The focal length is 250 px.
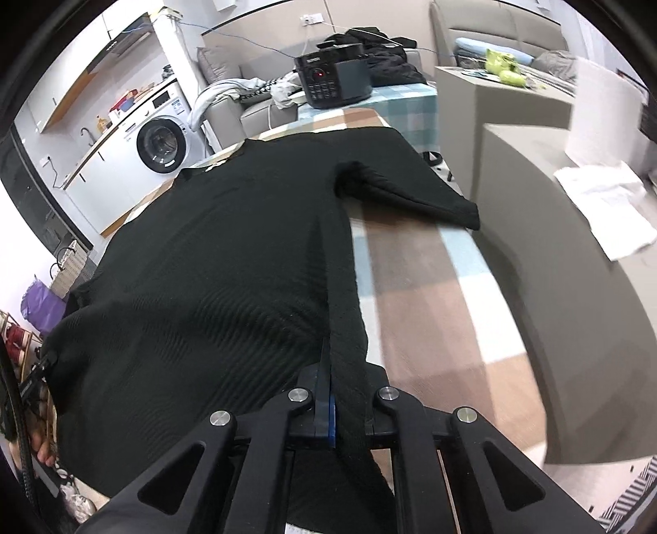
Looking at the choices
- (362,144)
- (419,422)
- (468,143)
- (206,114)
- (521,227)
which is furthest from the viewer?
(206,114)

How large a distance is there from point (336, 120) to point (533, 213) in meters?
0.450

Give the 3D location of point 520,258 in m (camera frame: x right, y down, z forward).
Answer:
(0.217, -0.029, 0.243)

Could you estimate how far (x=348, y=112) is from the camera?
0.498 m

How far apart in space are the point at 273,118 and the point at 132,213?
1290mm

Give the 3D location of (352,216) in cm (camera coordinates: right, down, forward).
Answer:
(1.5, -6.9, 25.9)

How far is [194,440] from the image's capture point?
5.4cm

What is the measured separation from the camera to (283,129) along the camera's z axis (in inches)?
21.06

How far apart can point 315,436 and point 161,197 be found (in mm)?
613

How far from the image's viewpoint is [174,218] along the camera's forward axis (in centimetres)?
35.2

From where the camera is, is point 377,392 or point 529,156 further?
point 529,156

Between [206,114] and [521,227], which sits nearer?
[521,227]

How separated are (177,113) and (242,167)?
6.459 ft

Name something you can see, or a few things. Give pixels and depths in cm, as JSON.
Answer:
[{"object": "cloth", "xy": [431, 312], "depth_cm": 18.0}, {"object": "grey cabinet", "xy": [554, 255], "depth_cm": 17.5}]

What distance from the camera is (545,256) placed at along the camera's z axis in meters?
0.191

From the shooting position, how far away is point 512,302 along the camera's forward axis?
0.278m

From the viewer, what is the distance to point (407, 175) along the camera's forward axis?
269 mm

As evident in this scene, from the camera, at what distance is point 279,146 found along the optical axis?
1.350 ft
